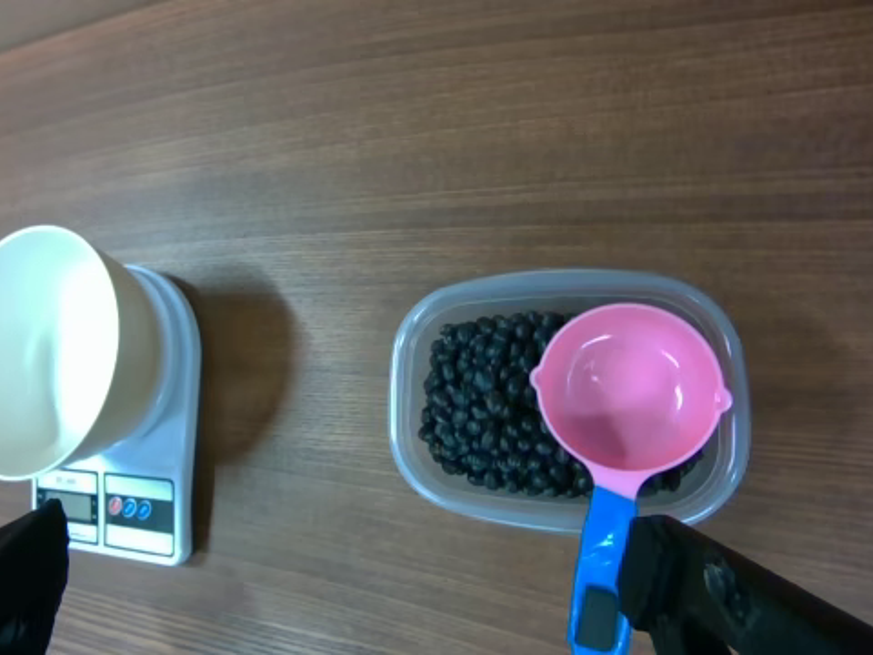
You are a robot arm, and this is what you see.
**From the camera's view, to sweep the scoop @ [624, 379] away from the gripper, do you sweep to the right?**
yes

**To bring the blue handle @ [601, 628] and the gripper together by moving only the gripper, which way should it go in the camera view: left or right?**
right

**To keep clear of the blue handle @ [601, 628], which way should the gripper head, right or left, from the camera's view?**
left

